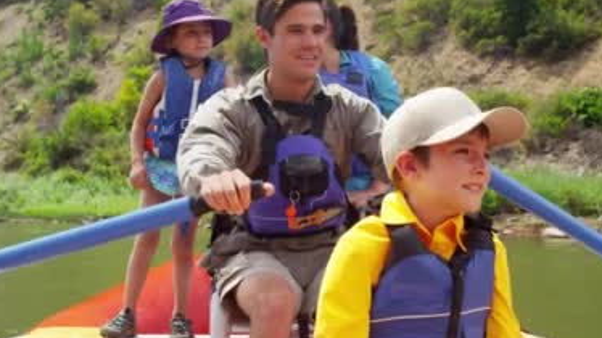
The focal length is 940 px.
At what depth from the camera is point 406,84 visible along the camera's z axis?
25.2 m

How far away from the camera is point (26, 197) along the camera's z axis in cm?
2115

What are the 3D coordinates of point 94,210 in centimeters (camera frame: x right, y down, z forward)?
(-410, 82, 1865)

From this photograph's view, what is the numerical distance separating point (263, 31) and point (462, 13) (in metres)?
24.2

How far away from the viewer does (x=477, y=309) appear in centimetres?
157

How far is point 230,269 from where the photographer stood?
2.03 metres

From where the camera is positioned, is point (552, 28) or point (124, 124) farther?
point (124, 124)

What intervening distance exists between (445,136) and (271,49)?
31.8 inches

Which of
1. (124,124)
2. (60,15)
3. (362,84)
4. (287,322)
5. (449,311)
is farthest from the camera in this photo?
(60,15)

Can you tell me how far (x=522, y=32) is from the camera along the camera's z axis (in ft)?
78.3

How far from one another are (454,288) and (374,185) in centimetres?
90

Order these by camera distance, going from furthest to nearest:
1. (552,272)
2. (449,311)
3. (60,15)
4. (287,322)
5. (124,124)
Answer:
(60,15)
(124,124)
(552,272)
(287,322)
(449,311)

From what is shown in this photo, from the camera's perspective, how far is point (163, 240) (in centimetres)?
1325

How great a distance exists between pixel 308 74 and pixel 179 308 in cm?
109

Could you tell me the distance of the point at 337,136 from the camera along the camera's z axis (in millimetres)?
2218

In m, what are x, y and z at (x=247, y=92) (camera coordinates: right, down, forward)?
(-0.12, -0.18, 2.19)

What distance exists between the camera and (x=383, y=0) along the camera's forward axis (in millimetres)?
30642

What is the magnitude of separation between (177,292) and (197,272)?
2.96 feet

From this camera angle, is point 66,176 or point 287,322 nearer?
point 287,322

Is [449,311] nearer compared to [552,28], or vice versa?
[449,311]

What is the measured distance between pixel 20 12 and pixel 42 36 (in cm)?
366

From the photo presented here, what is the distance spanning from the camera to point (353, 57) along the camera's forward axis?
10.5 feet

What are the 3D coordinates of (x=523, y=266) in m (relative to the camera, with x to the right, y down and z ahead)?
(2.36, 1.03, 9.80)
